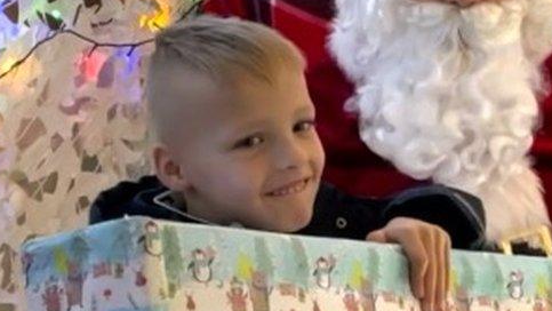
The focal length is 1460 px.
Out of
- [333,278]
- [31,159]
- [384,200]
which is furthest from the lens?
[31,159]

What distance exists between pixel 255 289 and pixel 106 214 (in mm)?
348

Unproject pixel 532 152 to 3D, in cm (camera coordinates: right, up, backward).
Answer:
(38, 0, -217)

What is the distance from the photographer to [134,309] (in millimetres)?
1152

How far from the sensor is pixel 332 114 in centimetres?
219

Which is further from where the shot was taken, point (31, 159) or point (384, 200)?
point (31, 159)

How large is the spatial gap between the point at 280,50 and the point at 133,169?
0.77m

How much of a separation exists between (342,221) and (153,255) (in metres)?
0.50

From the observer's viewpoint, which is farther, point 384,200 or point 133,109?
point 133,109

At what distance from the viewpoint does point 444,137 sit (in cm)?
209

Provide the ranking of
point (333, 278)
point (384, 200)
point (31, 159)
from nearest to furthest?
point (333, 278), point (384, 200), point (31, 159)

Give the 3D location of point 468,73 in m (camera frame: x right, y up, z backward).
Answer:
(0.29, 0.12, -2.15)

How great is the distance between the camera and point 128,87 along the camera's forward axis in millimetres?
2171

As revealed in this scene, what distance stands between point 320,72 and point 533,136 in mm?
337

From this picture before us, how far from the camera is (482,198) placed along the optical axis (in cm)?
206

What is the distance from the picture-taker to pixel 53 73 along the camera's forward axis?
2093 millimetres

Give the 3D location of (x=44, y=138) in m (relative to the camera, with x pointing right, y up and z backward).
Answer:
(-0.33, 0.02, -2.07)

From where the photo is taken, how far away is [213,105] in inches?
54.0

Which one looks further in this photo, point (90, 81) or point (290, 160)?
point (90, 81)

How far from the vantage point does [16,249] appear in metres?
2.03

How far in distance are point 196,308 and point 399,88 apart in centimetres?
104

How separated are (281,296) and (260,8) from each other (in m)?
1.06

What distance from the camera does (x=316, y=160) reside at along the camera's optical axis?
56.2 inches
